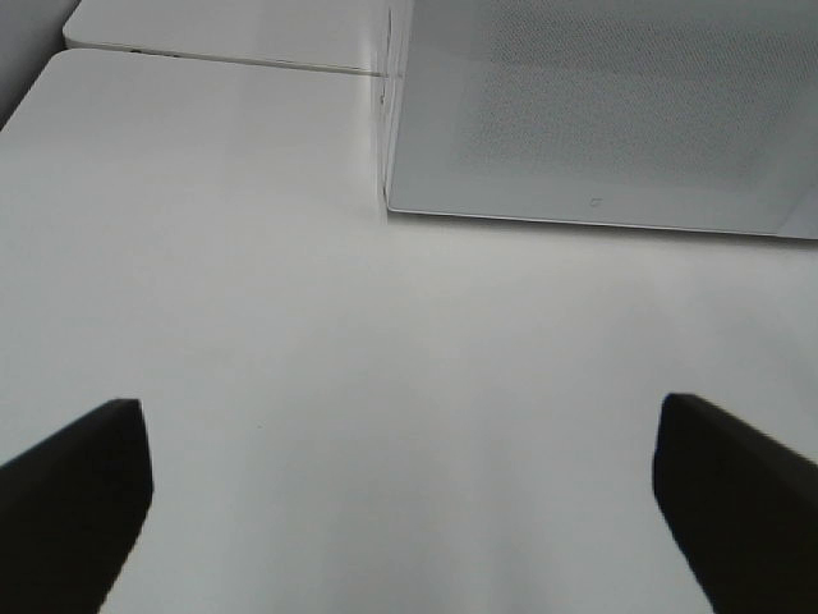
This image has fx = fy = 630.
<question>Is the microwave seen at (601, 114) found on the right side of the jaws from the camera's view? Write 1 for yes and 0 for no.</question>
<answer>1</answer>
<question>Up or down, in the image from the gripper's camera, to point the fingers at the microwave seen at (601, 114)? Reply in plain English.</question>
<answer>Shift up, then it points at the microwave seen at (601, 114).</answer>
